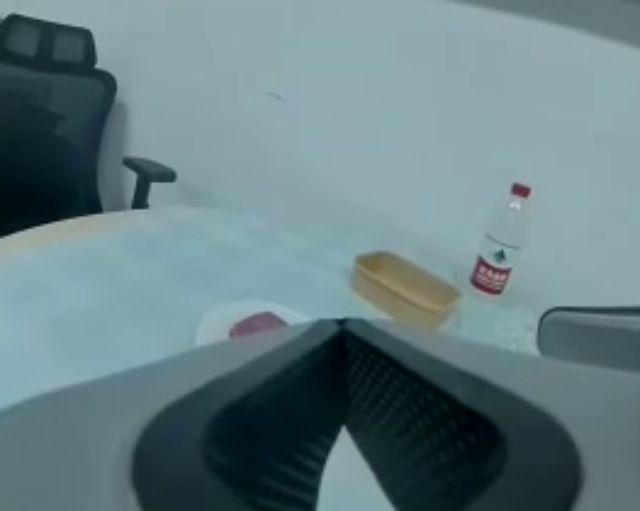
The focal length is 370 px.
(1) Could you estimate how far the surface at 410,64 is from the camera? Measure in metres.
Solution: 0.754m
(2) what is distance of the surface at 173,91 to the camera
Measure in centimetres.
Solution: 108.5cm
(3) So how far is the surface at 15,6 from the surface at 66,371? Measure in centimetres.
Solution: 266.4cm
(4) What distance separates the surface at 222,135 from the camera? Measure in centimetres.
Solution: 103.4cm
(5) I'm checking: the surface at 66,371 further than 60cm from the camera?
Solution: no
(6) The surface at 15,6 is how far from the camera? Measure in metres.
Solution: 1.566m
